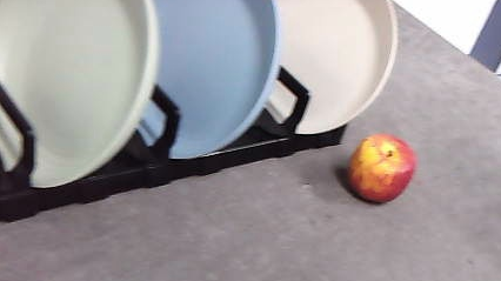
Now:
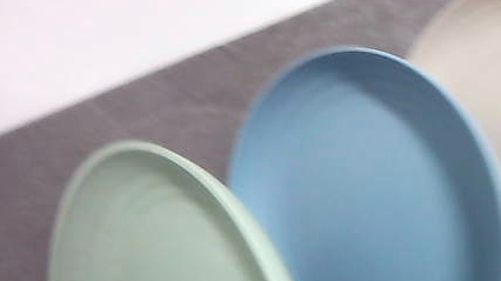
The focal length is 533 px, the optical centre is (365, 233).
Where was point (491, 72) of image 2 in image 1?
[310, 17]
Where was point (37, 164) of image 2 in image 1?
out of view
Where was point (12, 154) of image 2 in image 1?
out of view
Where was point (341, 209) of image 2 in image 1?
[194, 45]
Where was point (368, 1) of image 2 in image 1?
out of view
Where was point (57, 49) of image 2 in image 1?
out of view
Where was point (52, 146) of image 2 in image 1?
out of view
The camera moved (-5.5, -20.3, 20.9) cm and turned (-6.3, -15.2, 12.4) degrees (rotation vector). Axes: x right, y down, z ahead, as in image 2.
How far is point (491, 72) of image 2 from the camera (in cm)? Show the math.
Match in image 1: (310, 17)
Lens distortion: small
Without the rotation = (310, 17) rotated by (6.3, 15.2, -12.4) degrees = (398, -51)
Shift in y = -51 - 72 = -123 px
Pixels from centre = -51 - 233 = -284 px
Depth = (focal length × move down - pixels from centre × move ahead) / shift = (533 × (-20.3) - (-284) × 20.9) / (-123) = (-10819.9 - (-5935.6)) / (-123) = -4884.3 / (-123) = 39.7 cm
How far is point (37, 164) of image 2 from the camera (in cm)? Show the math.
Match in image 1: out of view, so can't triangulate
Depth by eye ≈ 48.1 cm
